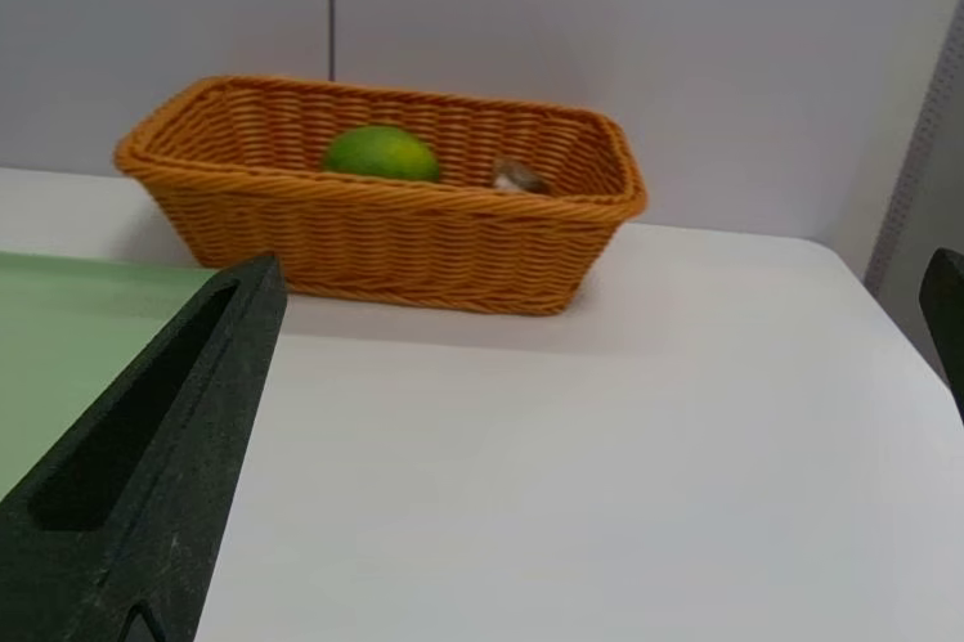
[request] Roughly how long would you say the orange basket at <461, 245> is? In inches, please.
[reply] 10.3
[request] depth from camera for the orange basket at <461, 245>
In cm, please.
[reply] 46.6
